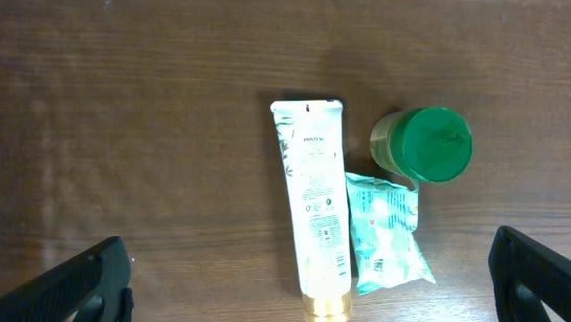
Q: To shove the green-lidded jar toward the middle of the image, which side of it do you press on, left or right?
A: Right
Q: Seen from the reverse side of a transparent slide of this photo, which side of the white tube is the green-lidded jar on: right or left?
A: Left
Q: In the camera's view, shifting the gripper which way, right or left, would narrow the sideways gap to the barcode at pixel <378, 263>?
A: Right
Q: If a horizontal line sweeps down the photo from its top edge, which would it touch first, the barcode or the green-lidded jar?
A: The green-lidded jar
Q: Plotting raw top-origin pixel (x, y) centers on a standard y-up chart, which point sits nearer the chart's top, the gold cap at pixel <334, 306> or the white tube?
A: The gold cap
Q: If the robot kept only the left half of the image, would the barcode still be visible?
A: No
